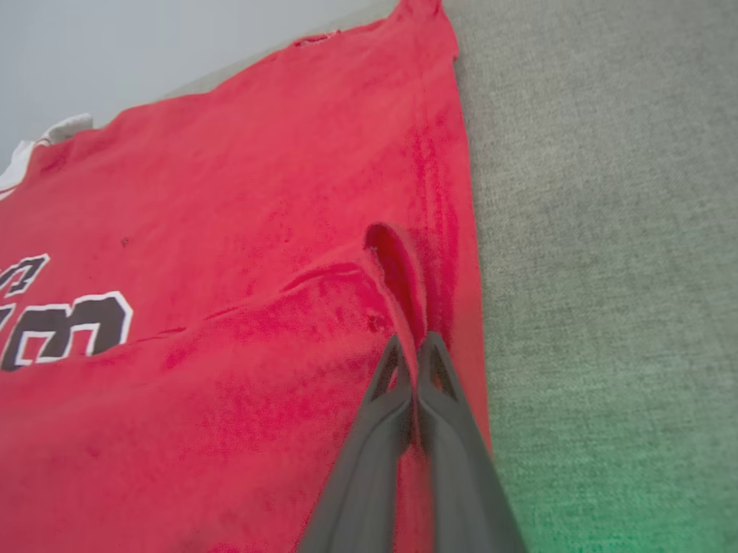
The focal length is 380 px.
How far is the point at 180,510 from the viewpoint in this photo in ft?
0.37

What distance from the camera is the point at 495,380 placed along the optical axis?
0.335 feet

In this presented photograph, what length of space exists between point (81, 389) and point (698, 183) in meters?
0.23

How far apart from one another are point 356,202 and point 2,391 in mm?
175

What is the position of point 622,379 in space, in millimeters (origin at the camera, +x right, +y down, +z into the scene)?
(64, 26, 90)

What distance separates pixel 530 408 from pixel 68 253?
22.3 centimetres

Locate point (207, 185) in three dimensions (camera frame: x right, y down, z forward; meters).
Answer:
(-0.072, -0.041, 0.177)

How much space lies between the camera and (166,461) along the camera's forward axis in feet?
0.39

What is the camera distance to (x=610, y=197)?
0.11m

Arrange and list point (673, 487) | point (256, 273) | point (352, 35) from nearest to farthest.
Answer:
point (673, 487) → point (256, 273) → point (352, 35)

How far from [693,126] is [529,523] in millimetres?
129

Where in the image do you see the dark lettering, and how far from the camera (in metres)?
(106,317), 0.165 metres

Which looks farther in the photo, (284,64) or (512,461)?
(284,64)

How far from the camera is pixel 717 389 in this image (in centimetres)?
8.1

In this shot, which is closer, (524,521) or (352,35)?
(524,521)

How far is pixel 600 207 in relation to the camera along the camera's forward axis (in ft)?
0.36

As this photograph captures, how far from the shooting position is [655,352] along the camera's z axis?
0.09m

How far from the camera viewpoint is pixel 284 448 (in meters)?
0.11
